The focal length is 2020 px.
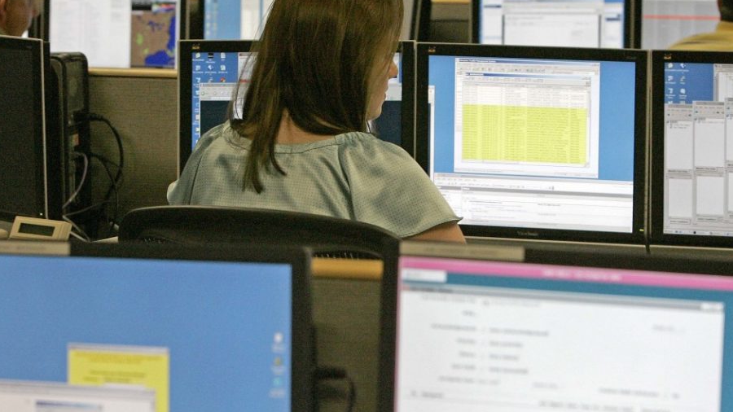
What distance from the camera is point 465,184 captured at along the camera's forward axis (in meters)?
4.09

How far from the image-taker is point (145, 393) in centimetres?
181

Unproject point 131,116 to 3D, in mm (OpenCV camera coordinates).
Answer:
(-592, -225, 5101)

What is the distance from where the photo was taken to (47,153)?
416 cm

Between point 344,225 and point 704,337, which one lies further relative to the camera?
point 344,225

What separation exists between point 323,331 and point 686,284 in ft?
1.45

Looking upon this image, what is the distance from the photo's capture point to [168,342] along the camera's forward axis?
1.80 metres

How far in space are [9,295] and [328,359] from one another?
330 mm

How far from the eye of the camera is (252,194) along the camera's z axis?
305cm

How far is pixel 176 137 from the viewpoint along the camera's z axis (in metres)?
5.16

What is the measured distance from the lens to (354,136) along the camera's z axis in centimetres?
319

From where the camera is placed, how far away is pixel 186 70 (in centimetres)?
443

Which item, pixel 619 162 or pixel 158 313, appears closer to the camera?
pixel 158 313

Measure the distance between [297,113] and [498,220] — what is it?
959mm

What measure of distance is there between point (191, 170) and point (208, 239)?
3.21ft

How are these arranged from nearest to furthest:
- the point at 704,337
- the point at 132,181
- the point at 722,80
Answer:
the point at 704,337 < the point at 722,80 < the point at 132,181

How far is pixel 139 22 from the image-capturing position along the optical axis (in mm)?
7675

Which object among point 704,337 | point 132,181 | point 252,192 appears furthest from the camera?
point 132,181

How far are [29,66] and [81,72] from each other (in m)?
0.83

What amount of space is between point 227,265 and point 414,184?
134 cm

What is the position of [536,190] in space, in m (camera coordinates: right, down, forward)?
(0.34, -0.03, 4.04)

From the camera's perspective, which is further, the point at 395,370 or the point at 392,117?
the point at 392,117

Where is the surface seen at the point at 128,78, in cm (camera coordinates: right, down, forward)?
(-60, -32, 506)
